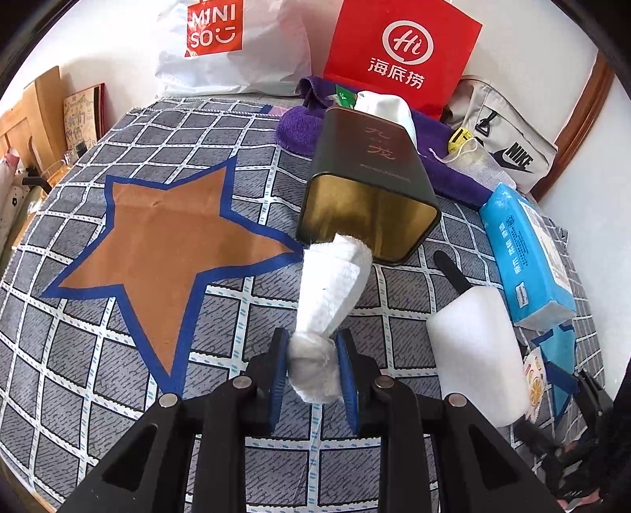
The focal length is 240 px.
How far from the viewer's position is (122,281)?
11.6 centimetres

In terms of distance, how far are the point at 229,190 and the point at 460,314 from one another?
18.2 cm

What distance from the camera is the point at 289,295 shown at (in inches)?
5.52

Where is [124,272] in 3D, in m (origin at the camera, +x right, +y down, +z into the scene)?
(-0.121, 0.008, 0.120)

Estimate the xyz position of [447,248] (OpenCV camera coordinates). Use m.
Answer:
(0.120, -0.009, 0.198)

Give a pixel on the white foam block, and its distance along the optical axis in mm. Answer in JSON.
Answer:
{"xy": [474, 356], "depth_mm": 103}

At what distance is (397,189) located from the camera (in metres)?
0.123

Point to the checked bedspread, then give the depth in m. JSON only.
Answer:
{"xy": [117, 380], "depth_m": 0.085}

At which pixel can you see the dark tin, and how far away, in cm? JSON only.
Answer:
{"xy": [371, 189], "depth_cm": 12.3}

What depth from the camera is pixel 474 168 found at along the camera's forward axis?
11.71 inches

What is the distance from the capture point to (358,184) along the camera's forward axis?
12.2cm

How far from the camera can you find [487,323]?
10.3 cm

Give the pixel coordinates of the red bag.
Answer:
(399,50)

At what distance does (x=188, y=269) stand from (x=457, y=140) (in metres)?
0.420

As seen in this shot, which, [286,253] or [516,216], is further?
[516,216]

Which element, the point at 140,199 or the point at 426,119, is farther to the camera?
the point at 426,119

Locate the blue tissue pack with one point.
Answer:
(526, 257)

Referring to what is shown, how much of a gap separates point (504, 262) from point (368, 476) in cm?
23.7

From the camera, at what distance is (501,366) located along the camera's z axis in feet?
0.290

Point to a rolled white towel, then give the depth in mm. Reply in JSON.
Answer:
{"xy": [329, 300], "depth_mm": 118}

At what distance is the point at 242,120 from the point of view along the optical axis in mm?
257

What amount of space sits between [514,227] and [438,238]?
96 millimetres

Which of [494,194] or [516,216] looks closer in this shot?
[516,216]
